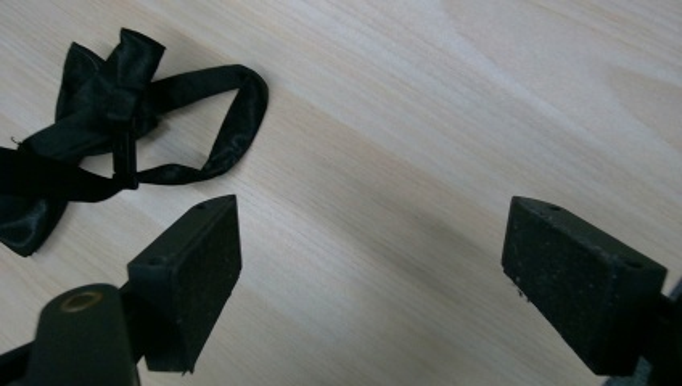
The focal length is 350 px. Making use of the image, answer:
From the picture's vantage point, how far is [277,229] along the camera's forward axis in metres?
0.150

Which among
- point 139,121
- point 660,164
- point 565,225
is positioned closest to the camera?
point 565,225

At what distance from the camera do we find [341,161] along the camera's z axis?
144mm

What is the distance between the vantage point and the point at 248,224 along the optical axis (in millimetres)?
152

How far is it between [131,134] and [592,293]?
0.155 meters

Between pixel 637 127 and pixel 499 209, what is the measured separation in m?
0.057

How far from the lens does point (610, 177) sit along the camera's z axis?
0.421 ft

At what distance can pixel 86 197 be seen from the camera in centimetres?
12.8

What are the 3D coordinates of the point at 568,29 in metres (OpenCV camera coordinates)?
(0.086, -0.061, 0.130)

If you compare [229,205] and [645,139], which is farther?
[645,139]

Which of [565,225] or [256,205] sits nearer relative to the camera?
[565,225]

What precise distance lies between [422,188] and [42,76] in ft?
0.618

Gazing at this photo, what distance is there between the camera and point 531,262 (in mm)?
84

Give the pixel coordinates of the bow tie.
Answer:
(103, 137)

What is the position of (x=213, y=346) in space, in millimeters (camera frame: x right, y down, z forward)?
(-57, 69, 156)

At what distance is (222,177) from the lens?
153 millimetres

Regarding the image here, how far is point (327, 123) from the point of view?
0.474ft

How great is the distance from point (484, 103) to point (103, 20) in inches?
6.93
